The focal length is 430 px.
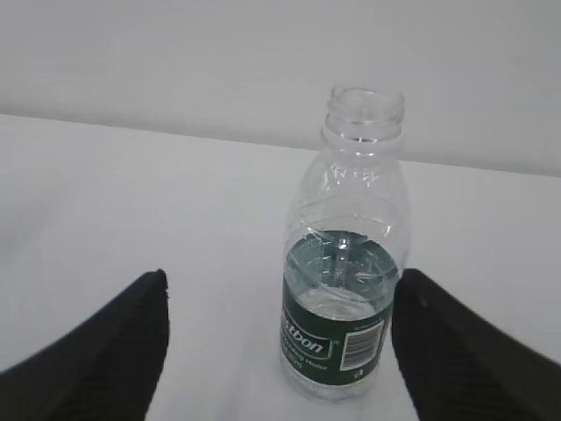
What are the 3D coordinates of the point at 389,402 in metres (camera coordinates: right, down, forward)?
(0.060, 0.117, 0.244)

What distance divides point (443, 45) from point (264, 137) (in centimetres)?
21.3

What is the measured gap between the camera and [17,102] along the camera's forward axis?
0.54m

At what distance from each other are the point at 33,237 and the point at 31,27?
263 mm

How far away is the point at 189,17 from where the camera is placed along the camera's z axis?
1.445 feet

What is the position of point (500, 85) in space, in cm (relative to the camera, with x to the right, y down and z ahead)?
(21.5, -10.8, 42.9)

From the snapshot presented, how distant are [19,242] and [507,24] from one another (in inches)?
18.05

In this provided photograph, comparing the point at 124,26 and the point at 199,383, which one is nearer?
the point at 199,383

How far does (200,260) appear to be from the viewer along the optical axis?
33.4cm

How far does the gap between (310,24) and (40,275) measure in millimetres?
323

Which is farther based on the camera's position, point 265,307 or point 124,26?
point 124,26

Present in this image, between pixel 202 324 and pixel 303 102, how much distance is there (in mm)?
279

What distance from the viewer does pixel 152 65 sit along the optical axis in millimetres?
480

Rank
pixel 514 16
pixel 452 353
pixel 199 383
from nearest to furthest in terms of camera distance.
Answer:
pixel 452 353 < pixel 199 383 < pixel 514 16

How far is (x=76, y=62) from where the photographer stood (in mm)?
495

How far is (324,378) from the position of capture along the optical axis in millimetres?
225

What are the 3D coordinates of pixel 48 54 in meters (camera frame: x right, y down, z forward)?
(-0.267, -0.159, 0.494)

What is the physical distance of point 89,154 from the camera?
46.1 cm

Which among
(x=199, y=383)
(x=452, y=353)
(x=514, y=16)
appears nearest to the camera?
(x=452, y=353)

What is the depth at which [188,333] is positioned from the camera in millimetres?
279

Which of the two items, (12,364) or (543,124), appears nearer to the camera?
(12,364)

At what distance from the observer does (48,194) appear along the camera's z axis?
0.40 m

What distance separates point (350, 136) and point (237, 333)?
171 mm
